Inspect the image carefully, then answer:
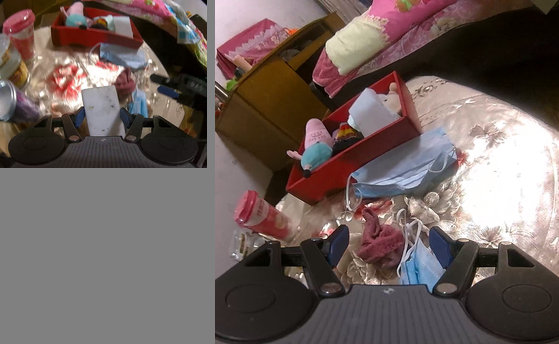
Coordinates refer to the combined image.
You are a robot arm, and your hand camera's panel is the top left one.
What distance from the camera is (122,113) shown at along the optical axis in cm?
12.7

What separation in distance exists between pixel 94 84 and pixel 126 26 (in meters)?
0.227

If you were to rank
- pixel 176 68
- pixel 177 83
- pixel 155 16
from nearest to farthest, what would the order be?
pixel 177 83 → pixel 155 16 → pixel 176 68

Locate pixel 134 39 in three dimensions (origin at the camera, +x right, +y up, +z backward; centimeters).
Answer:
(9.6, 14.8, -26.2)

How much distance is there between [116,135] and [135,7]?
58.5 cm

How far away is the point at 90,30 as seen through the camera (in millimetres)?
223

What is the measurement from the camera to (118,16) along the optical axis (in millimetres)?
264

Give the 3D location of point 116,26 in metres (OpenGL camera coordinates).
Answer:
(0.042, 0.202, -0.271)

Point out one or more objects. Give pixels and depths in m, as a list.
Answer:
- white sponge block (103, 110): 0.137 m

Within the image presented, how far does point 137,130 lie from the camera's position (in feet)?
0.227

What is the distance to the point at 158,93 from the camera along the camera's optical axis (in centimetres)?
30.0

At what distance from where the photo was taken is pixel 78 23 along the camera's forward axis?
0.214 m

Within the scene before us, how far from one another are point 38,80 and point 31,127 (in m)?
0.174

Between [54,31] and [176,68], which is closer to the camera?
[54,31]

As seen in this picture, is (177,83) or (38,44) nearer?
(177,83)

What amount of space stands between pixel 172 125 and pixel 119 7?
0.575 metres

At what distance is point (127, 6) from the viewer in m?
0.375

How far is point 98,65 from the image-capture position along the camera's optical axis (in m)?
0.265
